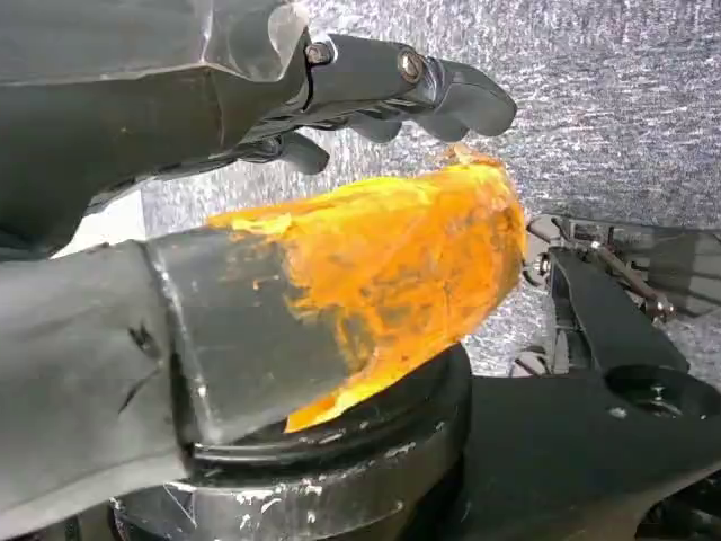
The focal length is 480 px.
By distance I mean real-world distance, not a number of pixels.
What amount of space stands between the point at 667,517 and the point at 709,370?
16.30 inches

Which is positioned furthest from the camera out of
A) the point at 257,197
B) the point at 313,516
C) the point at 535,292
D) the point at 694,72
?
the point at 257,197

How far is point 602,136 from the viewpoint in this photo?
20.41 inches

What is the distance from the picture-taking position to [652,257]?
49.5 cm

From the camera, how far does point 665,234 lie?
19.09 inches

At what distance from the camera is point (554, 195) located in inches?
22.25

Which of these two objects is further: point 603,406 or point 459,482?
point 603,406

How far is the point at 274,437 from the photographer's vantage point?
0.11 meters

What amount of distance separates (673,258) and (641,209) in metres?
0.06

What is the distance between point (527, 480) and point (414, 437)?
0.06 m

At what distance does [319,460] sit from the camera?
4.20 inches

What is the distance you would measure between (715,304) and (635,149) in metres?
0.18

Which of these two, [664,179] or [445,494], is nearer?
[445,494]

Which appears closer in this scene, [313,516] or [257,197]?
[313,516]

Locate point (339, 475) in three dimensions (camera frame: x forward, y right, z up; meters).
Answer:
(0.104, -0.004, -0.044)

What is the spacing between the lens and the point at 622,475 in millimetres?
153

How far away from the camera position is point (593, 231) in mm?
529

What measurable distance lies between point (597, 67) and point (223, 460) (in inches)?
21.97

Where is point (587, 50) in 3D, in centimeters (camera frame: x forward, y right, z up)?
(50.9, 24.7, 24.0)

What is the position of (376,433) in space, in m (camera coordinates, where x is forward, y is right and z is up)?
(0.113, 0.004, -0.038)

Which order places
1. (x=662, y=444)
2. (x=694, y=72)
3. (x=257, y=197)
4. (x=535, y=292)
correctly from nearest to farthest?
(x=662, y=444)
(x=694, y=72)
(x=535, y=292)
(x=257, y=197)

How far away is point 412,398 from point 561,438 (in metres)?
0.08

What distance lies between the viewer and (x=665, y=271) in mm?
489
